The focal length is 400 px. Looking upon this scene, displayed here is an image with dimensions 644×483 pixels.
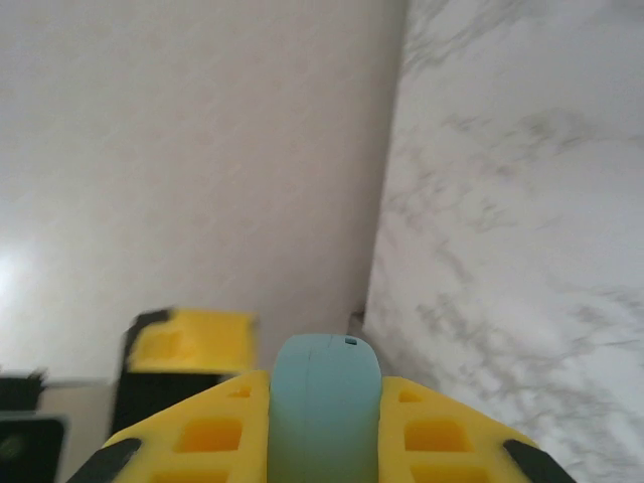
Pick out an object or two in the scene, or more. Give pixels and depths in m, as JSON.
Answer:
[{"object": "case", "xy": [324, 387], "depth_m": 0.079}]

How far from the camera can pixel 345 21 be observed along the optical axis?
662mm

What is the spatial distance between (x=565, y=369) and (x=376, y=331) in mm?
374

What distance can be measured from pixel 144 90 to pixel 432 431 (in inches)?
25.56

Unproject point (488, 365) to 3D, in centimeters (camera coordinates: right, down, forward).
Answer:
(18.3, 13.3, 43.3)

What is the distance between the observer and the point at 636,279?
29.1 cm

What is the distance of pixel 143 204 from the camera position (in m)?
0.628

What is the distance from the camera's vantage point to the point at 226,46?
613 mm

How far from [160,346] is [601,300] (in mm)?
329

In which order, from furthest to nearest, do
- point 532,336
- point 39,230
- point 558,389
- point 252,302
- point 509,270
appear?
point 252,302
point 39,230
point 509,270
point 532,336
point 558,389

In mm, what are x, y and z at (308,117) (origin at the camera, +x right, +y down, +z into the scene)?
(-24, -219, 682)

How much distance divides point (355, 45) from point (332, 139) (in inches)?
6.36

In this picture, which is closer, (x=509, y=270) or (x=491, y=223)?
(x=509, y=270)

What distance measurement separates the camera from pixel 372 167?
74.2cm

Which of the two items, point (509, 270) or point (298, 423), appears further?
point (509, 270)

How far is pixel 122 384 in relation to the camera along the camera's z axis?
19.0cm

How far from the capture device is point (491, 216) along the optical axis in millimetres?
437

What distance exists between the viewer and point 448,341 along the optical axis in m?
0.503
